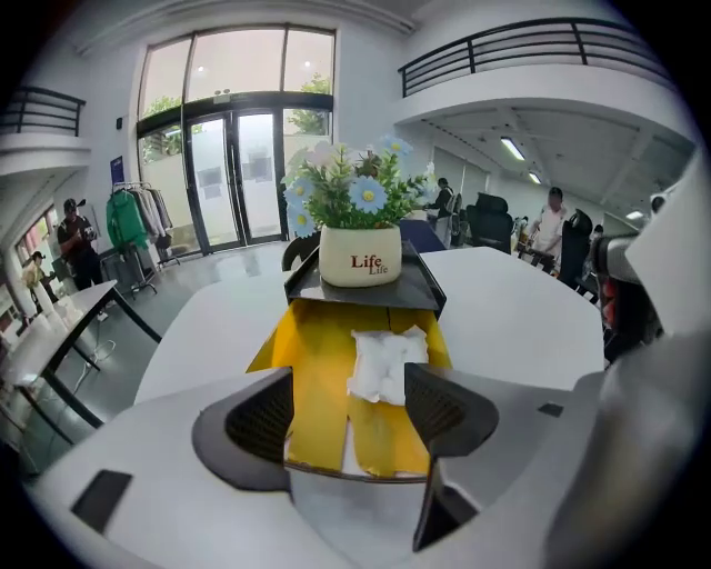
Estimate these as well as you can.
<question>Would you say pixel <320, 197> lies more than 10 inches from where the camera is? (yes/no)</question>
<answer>No.</answer>
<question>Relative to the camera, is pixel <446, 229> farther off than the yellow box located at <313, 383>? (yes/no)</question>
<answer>Yes.</answer>
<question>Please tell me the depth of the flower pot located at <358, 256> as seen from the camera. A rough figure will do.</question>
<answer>It's about 8 inches away.</answer>
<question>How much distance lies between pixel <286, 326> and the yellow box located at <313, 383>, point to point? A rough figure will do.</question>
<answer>Around 3 inches.</answer>
